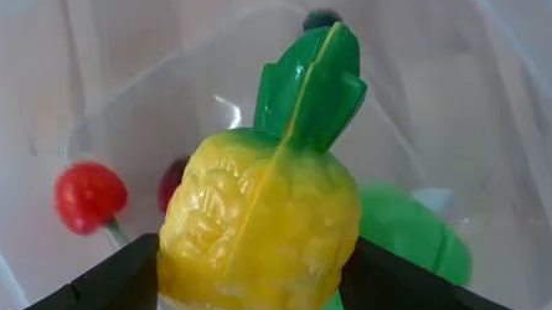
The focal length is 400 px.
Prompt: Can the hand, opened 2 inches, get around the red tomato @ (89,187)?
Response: Yes.

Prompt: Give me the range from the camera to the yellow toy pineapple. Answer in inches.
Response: 3.2 inches.

